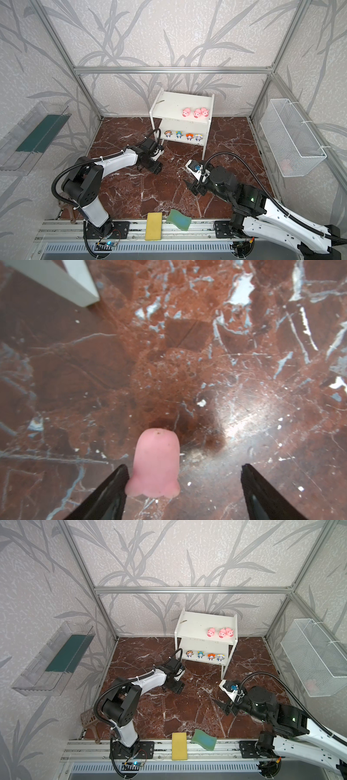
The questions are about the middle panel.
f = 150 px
> What's the depth of the pink pig @ (155, 462) in this frame?
Around 0.094 m.
> camera to the counter @ (248, 361) distance pls
Approximately 0.103 m.
> What's the distance from my viewpoint to pixel (167, 399)?
0.110 m from the camera.
> Distance from the pink pig @ (155, 462) to the counter @ (248, 361)?
The distance is about 0.092 m.
> Along the viewing direction, how far away is pixel (95, 430)?
Close to 0.116 m.
> Depth to pixel (171, 428), please.
The depth is 0.114 m.
> Range to pixel (236, 441)?
Looks like 0.114 m.
